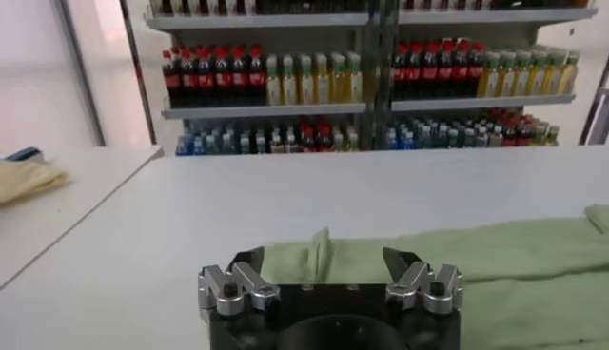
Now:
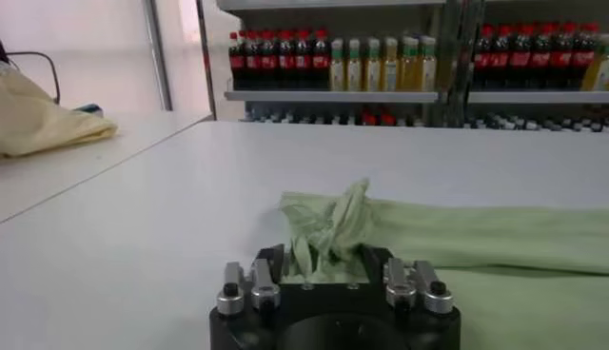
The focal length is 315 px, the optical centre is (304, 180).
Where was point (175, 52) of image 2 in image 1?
[98, 66]
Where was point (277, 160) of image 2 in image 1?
[236, 197]
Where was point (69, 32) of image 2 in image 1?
out of view
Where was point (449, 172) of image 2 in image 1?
[377, 197]
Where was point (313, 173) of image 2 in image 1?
[270, 208]
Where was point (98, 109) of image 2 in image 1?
[37, 153]
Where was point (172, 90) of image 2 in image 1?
[99, 107]
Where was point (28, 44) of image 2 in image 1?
out of view
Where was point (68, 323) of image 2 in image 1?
out of view
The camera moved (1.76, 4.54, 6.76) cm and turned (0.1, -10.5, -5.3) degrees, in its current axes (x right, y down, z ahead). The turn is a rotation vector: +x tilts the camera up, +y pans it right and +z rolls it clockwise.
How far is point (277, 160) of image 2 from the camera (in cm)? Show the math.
In image 1: (236, 197)
Lens distortion: small
Corrected for the turn = (236, 197) rotated by (-0.1, 10.5, 5.3) degrees = (293, 194)
Disparity in y = 194 - 160 = 34 px
Pixels from centre = 194 - 180 = 14 px
Depth = (focal length · move down - pixels from centre · move ahead) / disparity = (315 · 4.54 - 14 · 6.76) / 34 = (1430.1 - 94.64) / 34 = 1335.46 / 34 = 39.3 cm
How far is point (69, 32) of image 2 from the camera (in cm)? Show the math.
In image 1: out of view, so can't triangulate
Estimated depth ≈ 197.7 cm
